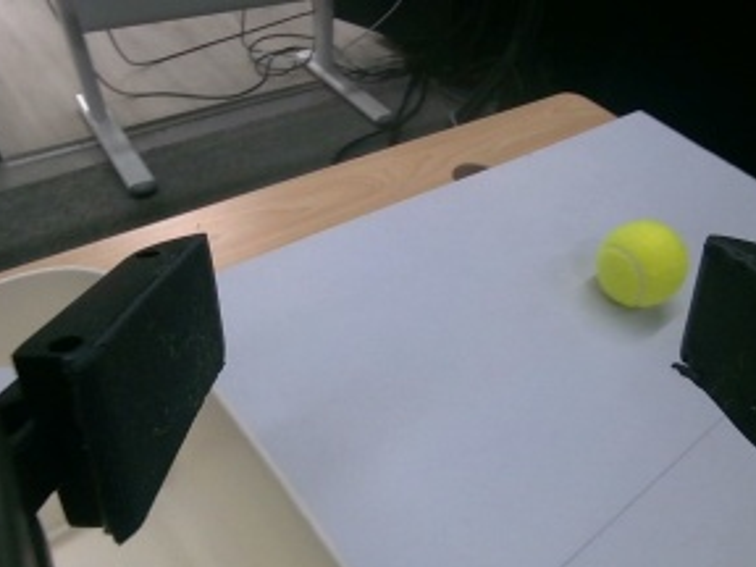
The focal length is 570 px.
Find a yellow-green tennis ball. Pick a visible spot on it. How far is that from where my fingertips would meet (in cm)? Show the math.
Where the fingertips would meet: pixel (441, 290), depth ~ 10.8 cm
Yellow-green tennis ball: pixel (644, 253), depth ~ 40.9 cm
Forward = object depth - fingertip depth = 40.9 - 10.8 = 30.1 cm
Right of the fingertips ~ 15.9 cm
Down from the fingertips ~ -4.0 cm
Total distance = sqrt(forward**2 + right**2 + down**2) = sqrt(30.1**2 + 15.9**2 + (-4.0)**2) = 34.3 cm
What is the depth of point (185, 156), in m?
1.65
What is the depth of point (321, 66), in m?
2.02
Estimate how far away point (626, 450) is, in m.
0.36
